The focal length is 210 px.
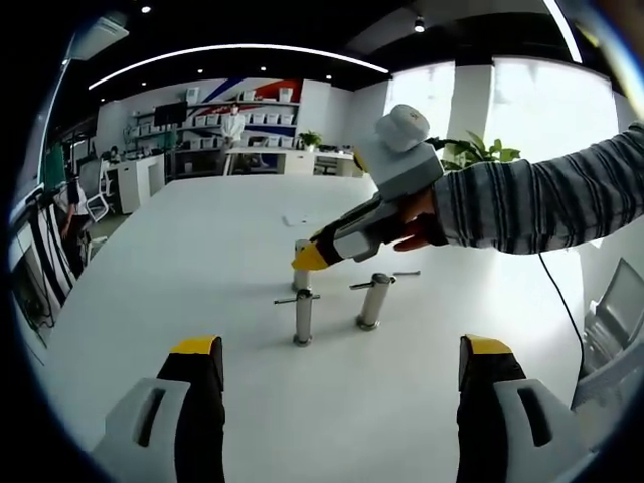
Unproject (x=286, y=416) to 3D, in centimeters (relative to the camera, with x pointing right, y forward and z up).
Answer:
(-3.8, 12.4, -13.3)

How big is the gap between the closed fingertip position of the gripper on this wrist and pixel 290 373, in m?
0.08

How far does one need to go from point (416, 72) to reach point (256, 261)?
4445mm

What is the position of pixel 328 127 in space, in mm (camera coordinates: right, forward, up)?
(-177, 4938, 3067)

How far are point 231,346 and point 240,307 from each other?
5.6cm

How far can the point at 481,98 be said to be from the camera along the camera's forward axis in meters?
1.76

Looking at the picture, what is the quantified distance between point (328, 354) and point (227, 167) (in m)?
3.08

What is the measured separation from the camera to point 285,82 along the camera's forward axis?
4.17m

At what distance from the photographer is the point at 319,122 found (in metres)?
4.79

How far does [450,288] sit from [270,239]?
32.2 centimetres

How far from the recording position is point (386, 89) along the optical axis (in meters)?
3.60

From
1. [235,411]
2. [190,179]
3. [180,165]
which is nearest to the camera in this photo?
[235,411]

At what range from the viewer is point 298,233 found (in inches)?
16.07

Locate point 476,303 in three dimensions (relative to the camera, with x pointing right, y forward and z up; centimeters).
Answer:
(22.5, 27.8, -9.2)

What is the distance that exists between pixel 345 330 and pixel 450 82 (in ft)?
12.48

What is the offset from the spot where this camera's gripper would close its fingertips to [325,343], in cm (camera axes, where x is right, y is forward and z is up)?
(-1.3, 8.2, -4.0)

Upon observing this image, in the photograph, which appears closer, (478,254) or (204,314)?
(204,314)

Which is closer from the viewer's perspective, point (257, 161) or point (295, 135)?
point (257, 161)

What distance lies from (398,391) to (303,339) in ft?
0.34

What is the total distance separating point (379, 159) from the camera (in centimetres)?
16.6

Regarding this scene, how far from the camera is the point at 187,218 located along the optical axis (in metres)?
0.41

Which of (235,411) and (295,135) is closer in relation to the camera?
(235,411)

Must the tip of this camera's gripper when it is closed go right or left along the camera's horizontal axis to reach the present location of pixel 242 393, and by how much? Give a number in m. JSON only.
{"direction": "left", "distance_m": 0.081}

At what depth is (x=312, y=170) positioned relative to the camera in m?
2.88

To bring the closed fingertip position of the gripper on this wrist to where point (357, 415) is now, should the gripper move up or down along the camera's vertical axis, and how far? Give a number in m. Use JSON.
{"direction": "down", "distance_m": 0.078}

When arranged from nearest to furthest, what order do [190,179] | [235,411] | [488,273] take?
[235,411]
[488,273]
[190,179]

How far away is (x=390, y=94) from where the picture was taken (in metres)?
3.56
